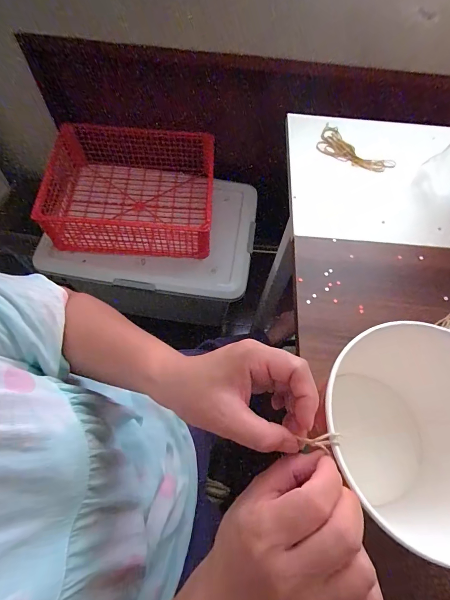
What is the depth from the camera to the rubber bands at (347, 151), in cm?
54.9
